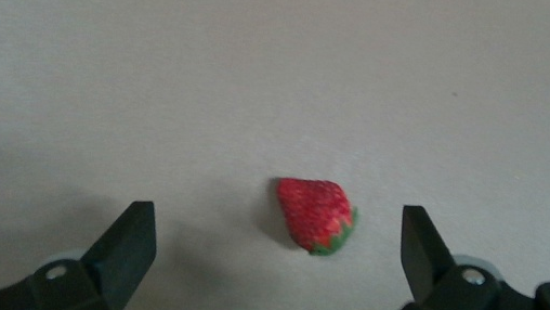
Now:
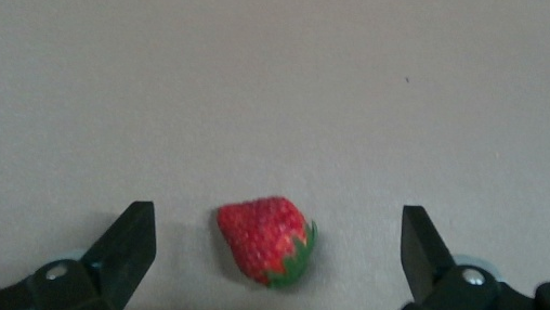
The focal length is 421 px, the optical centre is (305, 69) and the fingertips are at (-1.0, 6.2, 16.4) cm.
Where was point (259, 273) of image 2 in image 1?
[307, 243]
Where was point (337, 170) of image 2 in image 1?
[379, 164]
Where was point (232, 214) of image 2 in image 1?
[292, 188]
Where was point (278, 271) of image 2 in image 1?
[324, 245]
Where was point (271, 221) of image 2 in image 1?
[326, 204]
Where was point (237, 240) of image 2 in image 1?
[294, 212]
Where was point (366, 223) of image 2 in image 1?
[394, 214]
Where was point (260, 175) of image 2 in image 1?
[315, 156]
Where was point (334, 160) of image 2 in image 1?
[377, 155]
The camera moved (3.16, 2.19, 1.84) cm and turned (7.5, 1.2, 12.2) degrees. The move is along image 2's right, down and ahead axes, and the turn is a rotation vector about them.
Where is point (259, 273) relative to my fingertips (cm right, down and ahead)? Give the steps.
In image 1: (307, 243)
Lens distortion: small
With the camera's turn undone = (307, 243) rotated by (-7.5, -1.2, -12.2) degrees = (343, 307)
Shift in x = 343 − 259 = 84 px
Pixels from centre = 343 − 305 = 38 px
Depth = (focal length × move right − pixels from centre × move ahead) / shift = (421 × 3.16 − 38 × 1.84) / 84 = (1330.36 − 69.92) / 84 = 1260.44 / 84 = 15.0 cm
Right of the camera = (x − centre x) × depth / focal length = (259 − 305) × 15.0 / 421 = -1.6 cm
Down from the camera = (y − centre y) × depth / focal length = (273 − 69) × 15.0 / 421 = 7.3 cm
From the fingertips = (right, down, depth) − fingertips = (-1.6, 7.3, 15.0) − (-1.0, 6.2, 16.4) = (-0.6, 1.1, -1.4) cm
Between the fingers? yes
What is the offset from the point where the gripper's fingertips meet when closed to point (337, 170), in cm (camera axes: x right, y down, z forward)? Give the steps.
In image 1: (379, 164)
Lens distortion: small
With the camera's turn undone = (379, 164) rotated by (-7.5, -1.2, -12.2) degrees = (397, 205)
Shift in x = 397 − 337 = 60 px
Pixels from centre = 397 − 305 = 92 px
Depth = (focal length × move right − pixels from centre × move ahead) / shift = (421 × 3.16 − 92 × 1.84) / 60 = (1330.36 − 169.28) / 60 = 1161.08 / 60 = 19.4 cm
Right of the camera = (x − centre x) × depth / focal length = (337 − 305) × 19.4 / 421 = 1.5 cm
Down from the camera = (y − centre y) × depth / focal length = (170 − 69) × 19.4 / 421 = 4.7 cm
From the fingertips = (right, down, depth) − fingertips = (1.5, 4.7, 19.4) − (-1.0, 6.2, 16.4) = (2.5, -1.5, 3.0) cm
Between the fingers? no
